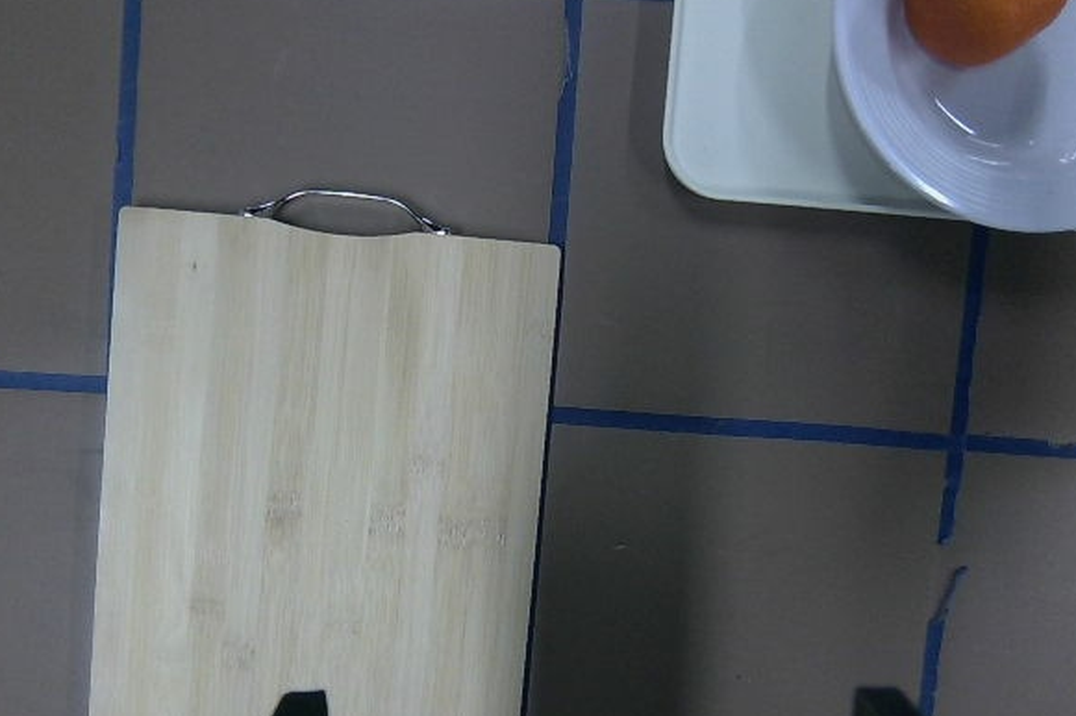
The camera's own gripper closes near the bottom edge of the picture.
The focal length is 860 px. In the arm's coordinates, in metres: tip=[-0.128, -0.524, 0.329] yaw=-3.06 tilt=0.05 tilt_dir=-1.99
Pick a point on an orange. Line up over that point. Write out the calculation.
Orange: at (975, 8)
Where the gripper would land: (525, 472)
Error right in the image ≈ 0.228 m
Error up in the image ≈ 0.240 m
Image right, in the arm's axes = (cos(yaw), sin(yaw)) = (cos(-3.06), sin(-3.06)) = (-0.997, -0.082)
Image up, in the arm's axes = (-sin(yaw), cos(yaw)) = (0.082, -0.997)
Move = error right × image right + error up × image up = 0.228 × (-0.997, -0.082) + 0.240 × (0.082, -0.997) = (-0.208, -0.258) m
New position = tip + move = (-0.128, -0.524) + (-0.208, -0.258) = (-0.336, -0.782) m
Distance to move = √((-0.208)² + (-0.258)²) = 0.331 m
Lined up already (within 0.02 m)? 0.331 ≥ 0.02, so no
